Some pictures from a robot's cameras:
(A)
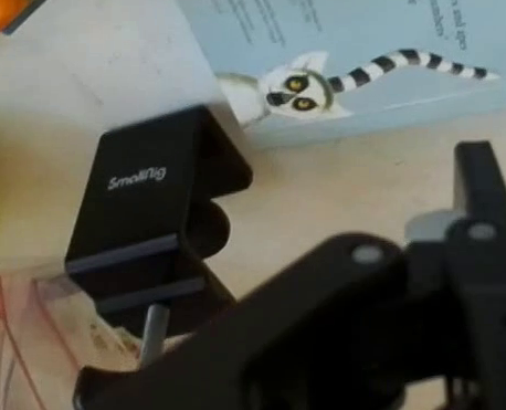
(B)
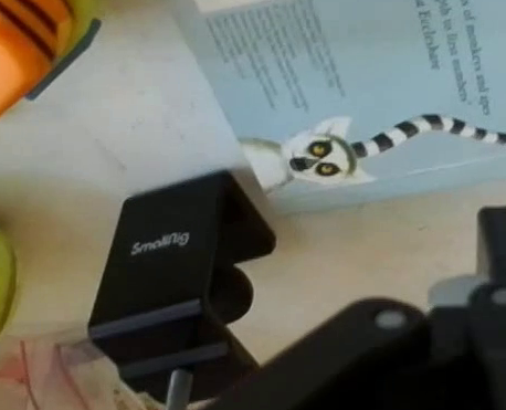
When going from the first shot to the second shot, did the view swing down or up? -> up
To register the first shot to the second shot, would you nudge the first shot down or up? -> down
